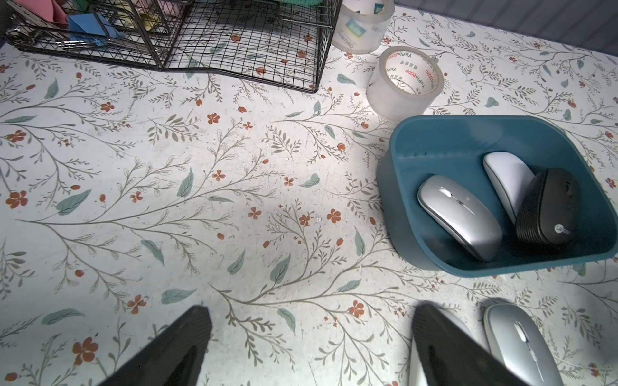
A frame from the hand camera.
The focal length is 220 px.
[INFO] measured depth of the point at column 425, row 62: 12.5 inches
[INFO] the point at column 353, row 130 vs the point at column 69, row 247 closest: the point at column 69, row 247
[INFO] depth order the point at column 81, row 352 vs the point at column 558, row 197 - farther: the point at column 558, row 197
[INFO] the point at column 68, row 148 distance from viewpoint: 9.7 inches
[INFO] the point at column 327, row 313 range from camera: 8.7 inches
